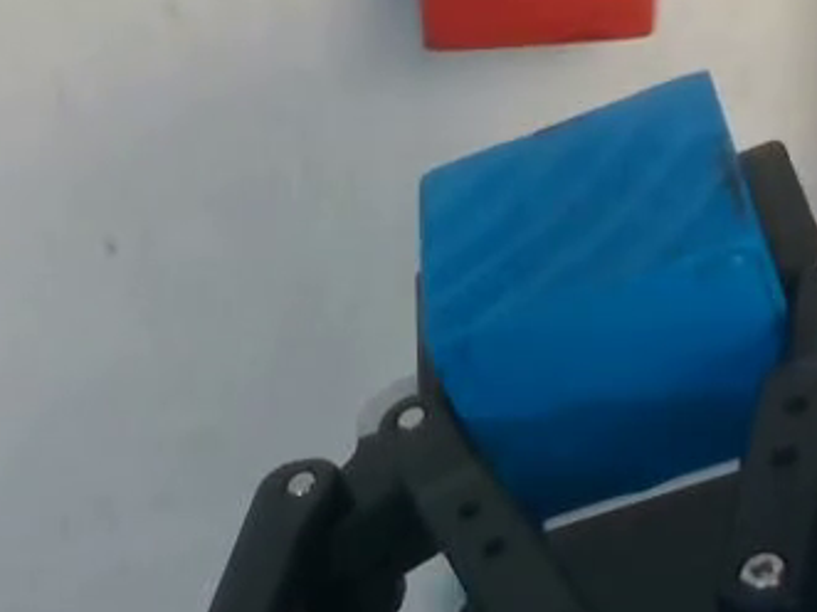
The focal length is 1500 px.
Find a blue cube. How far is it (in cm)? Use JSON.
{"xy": [601, 287], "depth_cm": 17.2}
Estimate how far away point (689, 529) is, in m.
0.152
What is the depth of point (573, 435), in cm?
18.3
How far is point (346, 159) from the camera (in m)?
0.391
